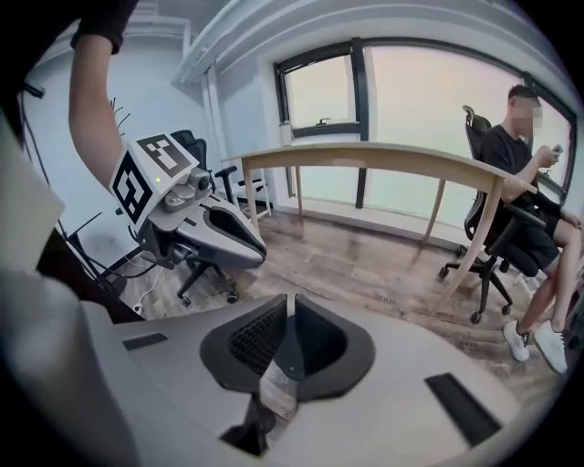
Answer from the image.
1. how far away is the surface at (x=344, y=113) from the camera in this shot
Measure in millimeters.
~1036 millimeters
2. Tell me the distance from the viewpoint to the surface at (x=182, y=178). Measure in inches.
~5 inches
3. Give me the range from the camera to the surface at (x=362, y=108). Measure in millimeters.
~888 millimeters
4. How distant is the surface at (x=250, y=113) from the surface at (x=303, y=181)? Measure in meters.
~1.01 meters
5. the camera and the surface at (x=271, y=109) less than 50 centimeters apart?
Nope
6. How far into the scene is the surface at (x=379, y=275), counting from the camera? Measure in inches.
~31 inches
